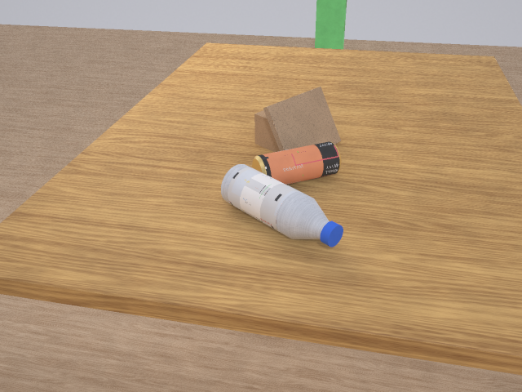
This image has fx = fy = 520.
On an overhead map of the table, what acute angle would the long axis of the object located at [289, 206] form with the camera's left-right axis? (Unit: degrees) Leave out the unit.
46
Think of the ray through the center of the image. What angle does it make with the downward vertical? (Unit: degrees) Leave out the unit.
59
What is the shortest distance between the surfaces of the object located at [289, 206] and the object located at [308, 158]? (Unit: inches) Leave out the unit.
0.4
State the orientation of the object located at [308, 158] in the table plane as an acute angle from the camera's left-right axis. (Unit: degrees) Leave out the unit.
22
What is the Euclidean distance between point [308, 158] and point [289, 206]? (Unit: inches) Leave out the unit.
6.2
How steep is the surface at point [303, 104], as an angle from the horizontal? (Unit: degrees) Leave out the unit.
59
